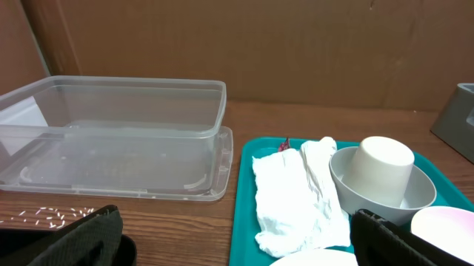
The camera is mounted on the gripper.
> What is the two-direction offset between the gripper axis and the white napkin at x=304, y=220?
right 7.6 centimetres, down 13.8 centimetres
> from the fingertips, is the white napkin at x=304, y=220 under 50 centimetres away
yes
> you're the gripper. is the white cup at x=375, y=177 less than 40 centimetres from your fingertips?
yes
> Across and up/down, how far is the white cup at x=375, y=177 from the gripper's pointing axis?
right 15.6 centimetres, down 9.1 centimetres
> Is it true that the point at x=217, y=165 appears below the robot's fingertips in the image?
no
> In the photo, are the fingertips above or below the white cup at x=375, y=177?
below
